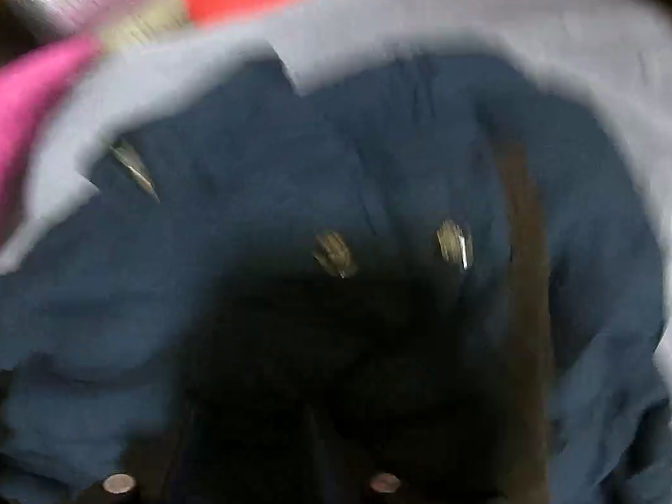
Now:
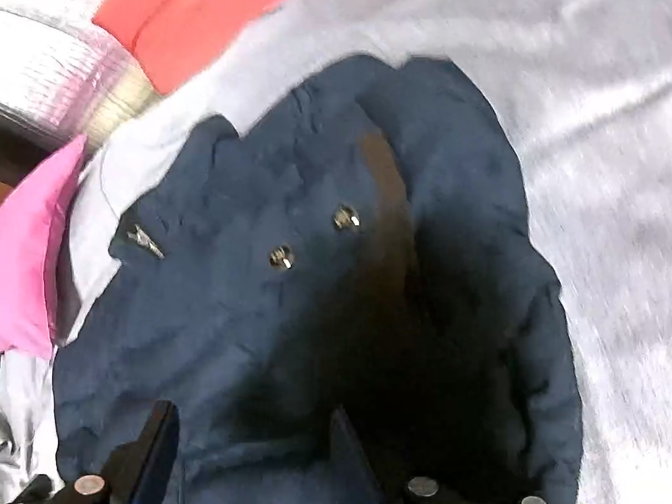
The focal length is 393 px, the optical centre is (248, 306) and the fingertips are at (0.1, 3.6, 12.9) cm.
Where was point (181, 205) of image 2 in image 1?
[200, 146]
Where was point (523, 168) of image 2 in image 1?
[663, 260]
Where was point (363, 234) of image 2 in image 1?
[475, 271]
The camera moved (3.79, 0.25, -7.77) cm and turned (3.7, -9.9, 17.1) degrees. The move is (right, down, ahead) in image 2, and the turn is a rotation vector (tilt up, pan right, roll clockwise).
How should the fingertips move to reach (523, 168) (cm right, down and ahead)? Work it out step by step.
Same point in image 1: (663, 260)
Lens distortion: too large to triangulate
Estimated depth ≈ 15.3 cm
Right of the camera ≈ 13.9 cm
Down from the camera ≈ -7.0 cm
From the fingertips = (right, down, depth) − fingertips = (13.9, -7.0, 15.3) − (0.1, 3.6, 12.9) = (13.8, -10.6, 2.4) cm
Between the fingers? no
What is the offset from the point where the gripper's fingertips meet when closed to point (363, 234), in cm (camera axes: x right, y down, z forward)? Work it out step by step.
Same point in image 1: (475, 271)
Lens distortion: too large to triangulate
Estimated depth ≈ 17.1 cm
Right of the camera ≈ 5.2 cm
Down from the camera ≈ -3.3 cm
From the fingertips = (right, down, depth) − fingertips = (5.2, -3.3, 17.1) − (0.1, 3.6, 12.9) = (5.1, -6.9, 4.2) cm
Between the fingers? no
